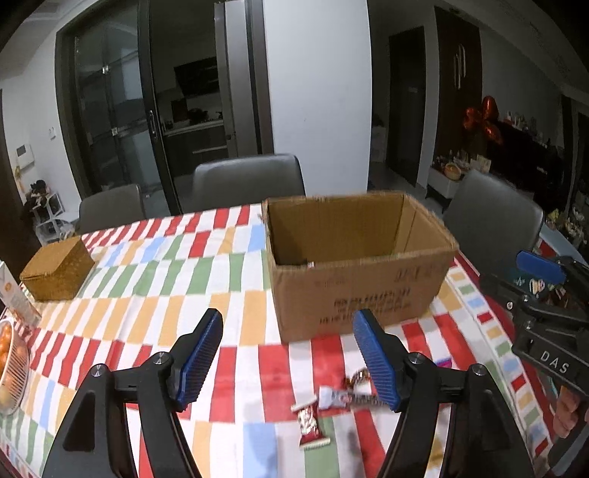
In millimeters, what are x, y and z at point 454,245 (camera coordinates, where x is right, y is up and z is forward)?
(199, -5, 242)

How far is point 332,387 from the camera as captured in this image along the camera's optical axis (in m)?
0.250

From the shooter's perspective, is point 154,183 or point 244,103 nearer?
point 244,103

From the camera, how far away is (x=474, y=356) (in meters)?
0.248

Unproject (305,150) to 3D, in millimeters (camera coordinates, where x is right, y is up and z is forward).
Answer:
(69, 526, 1321)

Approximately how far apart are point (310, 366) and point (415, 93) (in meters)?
3.125

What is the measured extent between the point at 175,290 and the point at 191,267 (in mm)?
68

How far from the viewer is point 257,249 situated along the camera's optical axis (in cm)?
49.6

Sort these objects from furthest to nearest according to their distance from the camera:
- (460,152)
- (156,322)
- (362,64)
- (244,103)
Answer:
(460,152) → (244,103) → (362,64) → (156,322)

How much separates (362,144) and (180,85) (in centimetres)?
298.5

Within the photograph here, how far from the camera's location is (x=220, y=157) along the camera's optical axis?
3163mm

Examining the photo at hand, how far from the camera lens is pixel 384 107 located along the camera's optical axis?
2.933m

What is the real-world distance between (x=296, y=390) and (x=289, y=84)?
1.338 m

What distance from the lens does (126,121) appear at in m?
1.136

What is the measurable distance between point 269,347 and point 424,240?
27.8 cm

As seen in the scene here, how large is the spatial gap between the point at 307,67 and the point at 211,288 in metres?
1.233

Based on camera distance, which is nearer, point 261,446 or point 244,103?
point 261,446

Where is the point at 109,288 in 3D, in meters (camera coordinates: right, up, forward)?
(-0.417, -0.106, 0.398)

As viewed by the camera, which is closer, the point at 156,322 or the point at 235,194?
the point at 156,322

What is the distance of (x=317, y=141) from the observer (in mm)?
1297

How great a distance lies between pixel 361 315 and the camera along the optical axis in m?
0.106

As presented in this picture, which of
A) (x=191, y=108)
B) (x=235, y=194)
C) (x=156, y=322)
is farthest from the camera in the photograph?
(x=191, y=108)

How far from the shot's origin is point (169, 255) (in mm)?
491
